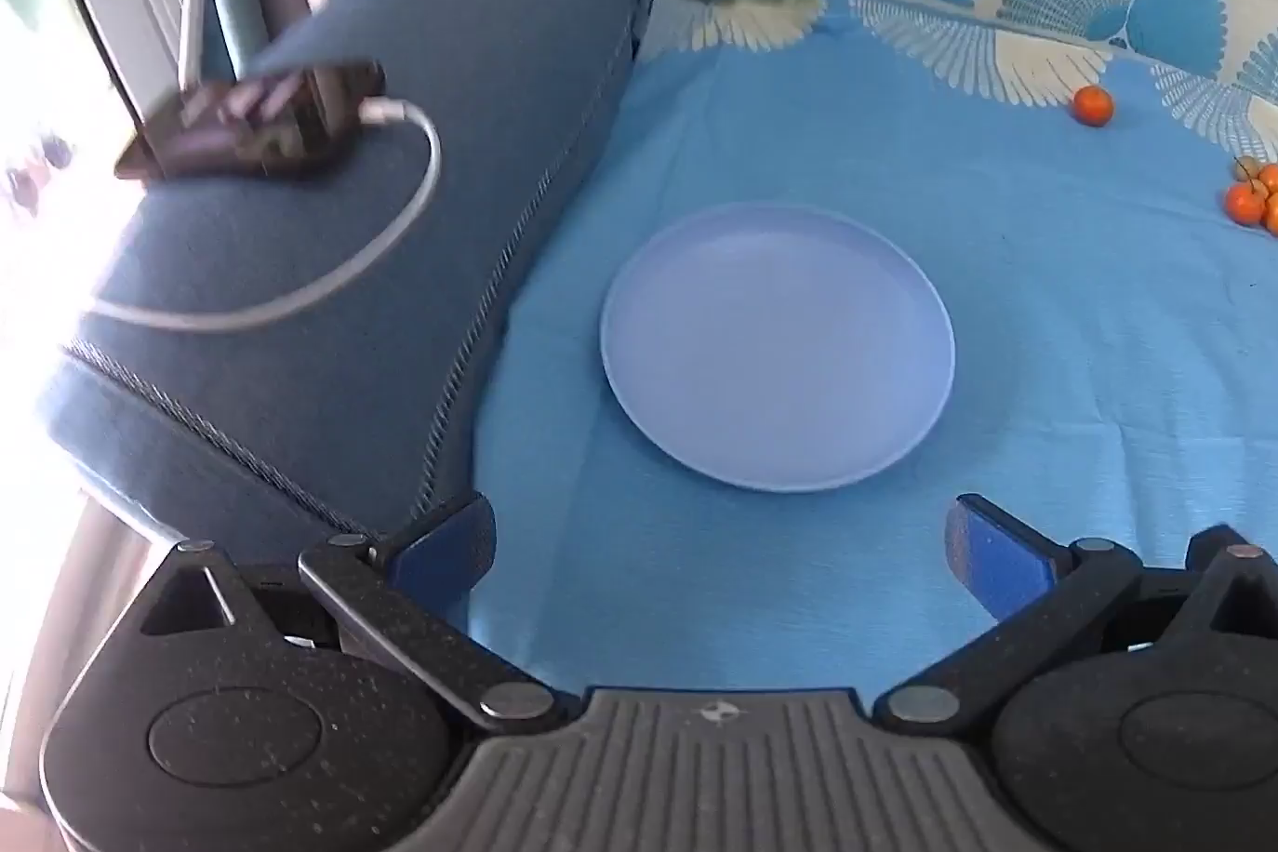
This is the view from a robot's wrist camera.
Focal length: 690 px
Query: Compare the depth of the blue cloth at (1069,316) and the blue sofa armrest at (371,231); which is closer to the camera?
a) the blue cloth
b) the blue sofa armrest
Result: b
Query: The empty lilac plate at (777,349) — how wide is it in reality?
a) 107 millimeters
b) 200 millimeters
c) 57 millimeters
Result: b
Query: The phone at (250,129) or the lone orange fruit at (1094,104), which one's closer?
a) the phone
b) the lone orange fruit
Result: a
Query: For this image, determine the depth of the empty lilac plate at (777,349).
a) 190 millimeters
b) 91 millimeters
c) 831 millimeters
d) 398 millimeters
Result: d
